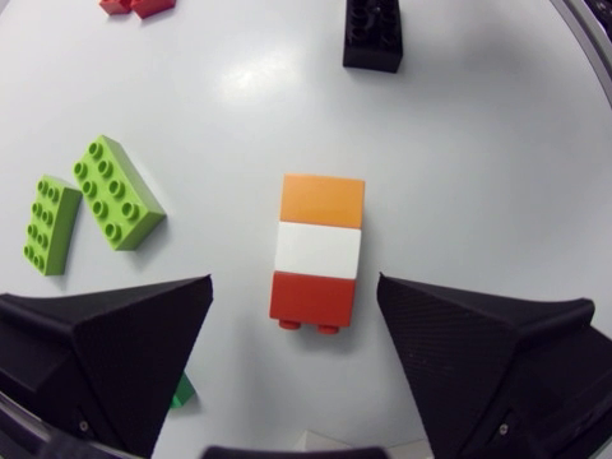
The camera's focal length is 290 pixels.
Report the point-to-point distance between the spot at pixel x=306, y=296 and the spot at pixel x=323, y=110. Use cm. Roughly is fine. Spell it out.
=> nine centimetres
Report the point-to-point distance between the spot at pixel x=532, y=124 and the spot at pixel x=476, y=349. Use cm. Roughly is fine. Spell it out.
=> sixteen centimetres
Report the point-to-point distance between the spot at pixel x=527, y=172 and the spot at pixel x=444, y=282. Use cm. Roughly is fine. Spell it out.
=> nine centimetres
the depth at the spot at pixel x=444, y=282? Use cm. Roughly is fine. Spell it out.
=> fourteen centimetres
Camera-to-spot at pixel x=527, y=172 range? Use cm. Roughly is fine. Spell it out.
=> thirteen centimetres
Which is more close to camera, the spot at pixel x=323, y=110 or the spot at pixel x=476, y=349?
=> the spot at pixel x=476, y=349
